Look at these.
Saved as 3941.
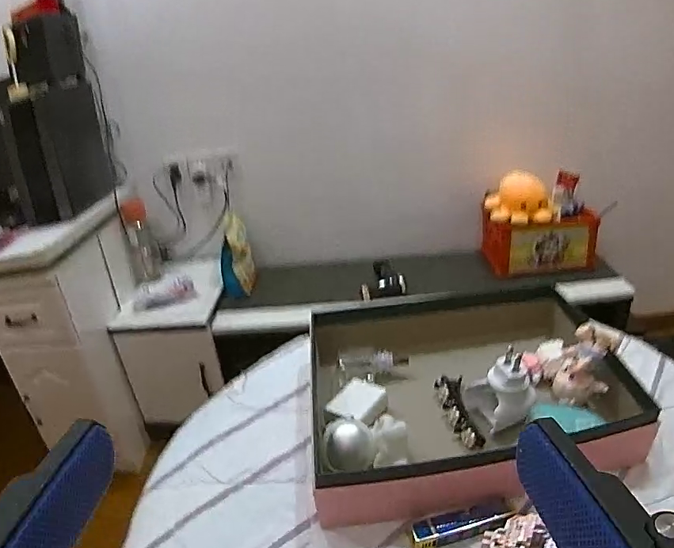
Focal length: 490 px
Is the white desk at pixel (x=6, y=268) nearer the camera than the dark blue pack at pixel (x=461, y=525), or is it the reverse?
dark blue pack
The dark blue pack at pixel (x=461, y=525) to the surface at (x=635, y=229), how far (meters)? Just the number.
1.6
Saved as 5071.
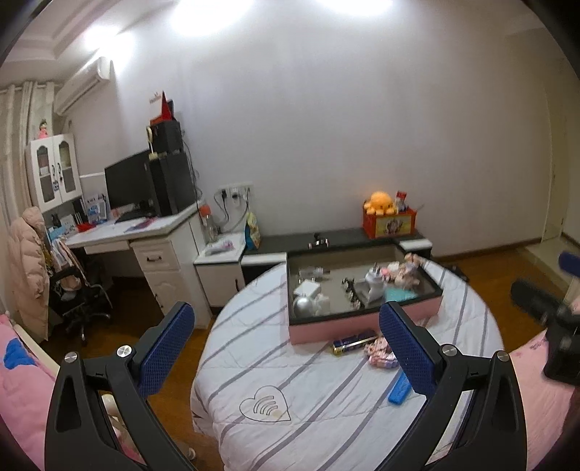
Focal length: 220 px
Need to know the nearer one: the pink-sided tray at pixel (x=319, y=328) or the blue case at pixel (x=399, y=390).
blue case
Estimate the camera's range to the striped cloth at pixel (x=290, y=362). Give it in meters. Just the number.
0.3
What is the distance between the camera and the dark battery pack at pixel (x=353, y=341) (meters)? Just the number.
0.3
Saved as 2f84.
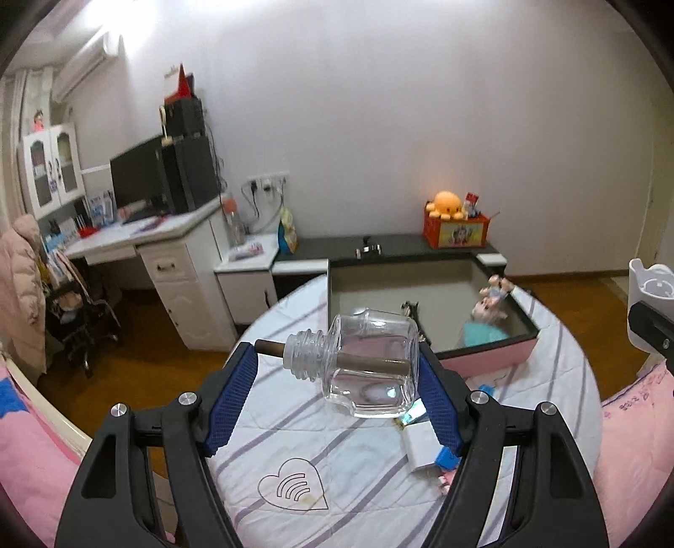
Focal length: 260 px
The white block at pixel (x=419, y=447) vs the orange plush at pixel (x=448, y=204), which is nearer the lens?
white block
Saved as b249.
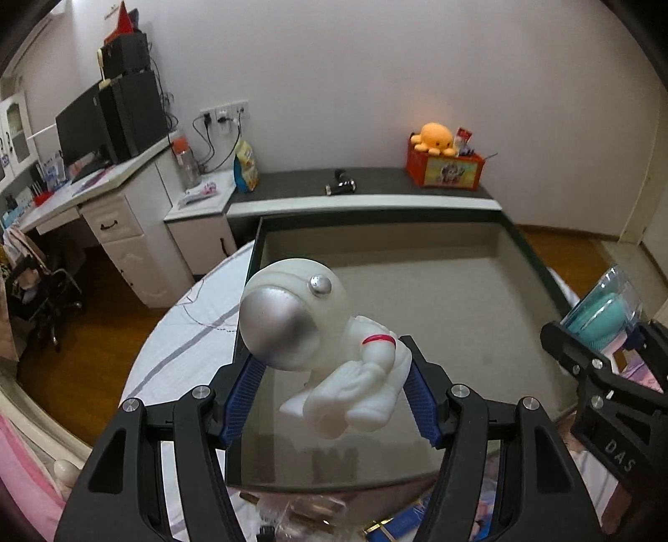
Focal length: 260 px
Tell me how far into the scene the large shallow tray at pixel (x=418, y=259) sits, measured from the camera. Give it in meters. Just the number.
0.3
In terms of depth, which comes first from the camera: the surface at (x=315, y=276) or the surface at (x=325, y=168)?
surface at (x=315, y=276)
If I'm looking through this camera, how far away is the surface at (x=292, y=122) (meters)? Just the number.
1.0
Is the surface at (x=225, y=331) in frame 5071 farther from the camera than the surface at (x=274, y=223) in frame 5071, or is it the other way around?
surface at (x=274, y=223) in frame 5071
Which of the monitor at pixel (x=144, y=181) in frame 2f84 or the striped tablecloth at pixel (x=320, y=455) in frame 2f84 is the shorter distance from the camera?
striped tablecloth
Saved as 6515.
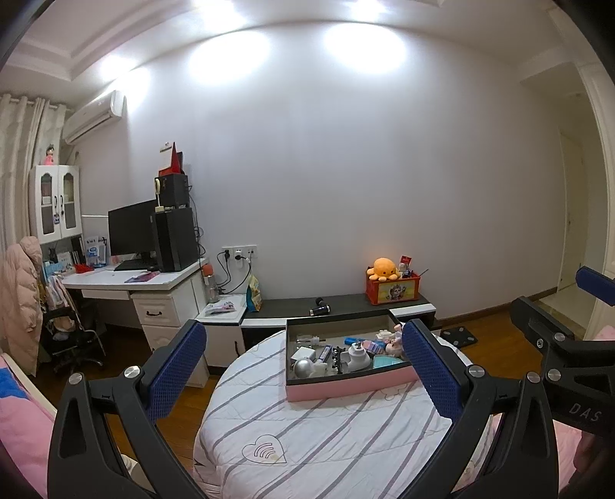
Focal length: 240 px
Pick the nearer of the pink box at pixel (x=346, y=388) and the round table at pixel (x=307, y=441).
round table
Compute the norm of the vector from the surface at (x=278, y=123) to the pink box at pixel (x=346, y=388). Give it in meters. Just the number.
1.5
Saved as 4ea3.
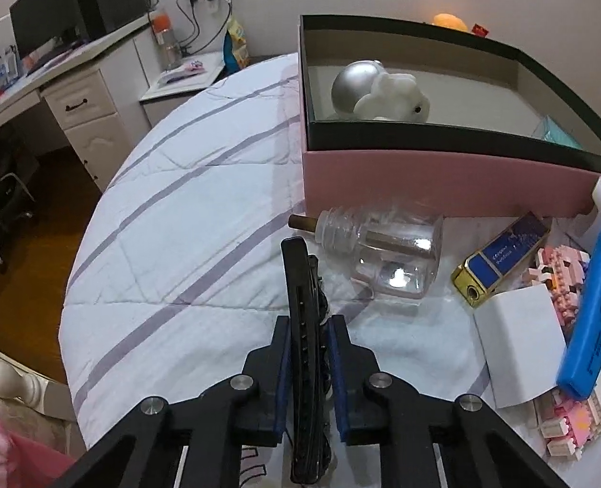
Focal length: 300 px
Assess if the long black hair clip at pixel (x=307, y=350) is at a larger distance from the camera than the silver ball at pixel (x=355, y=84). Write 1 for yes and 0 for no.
0
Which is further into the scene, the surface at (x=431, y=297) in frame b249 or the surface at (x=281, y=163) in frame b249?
surface at (x=281, y=163) in frame b249
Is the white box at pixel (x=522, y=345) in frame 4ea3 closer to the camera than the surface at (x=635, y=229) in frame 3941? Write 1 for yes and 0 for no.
1
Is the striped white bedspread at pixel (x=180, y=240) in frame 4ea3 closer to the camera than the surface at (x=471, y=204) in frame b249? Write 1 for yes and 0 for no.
1
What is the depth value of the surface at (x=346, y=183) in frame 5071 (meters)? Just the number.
1.4
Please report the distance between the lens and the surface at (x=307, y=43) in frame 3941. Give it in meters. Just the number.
1.3
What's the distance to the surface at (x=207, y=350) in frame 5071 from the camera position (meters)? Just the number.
0.3
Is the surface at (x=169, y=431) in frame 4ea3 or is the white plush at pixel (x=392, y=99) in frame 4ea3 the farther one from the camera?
white plush at pixel (x=392, y=99) in frame 4ea3
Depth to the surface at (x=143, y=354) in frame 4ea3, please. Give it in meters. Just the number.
0.1
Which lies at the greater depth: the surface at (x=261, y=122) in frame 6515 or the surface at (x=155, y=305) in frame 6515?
surface at (x=261, y=122) in frame 6515
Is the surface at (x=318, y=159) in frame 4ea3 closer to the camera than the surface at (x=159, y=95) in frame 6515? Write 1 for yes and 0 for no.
1
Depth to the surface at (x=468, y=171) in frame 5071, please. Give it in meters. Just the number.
1.3
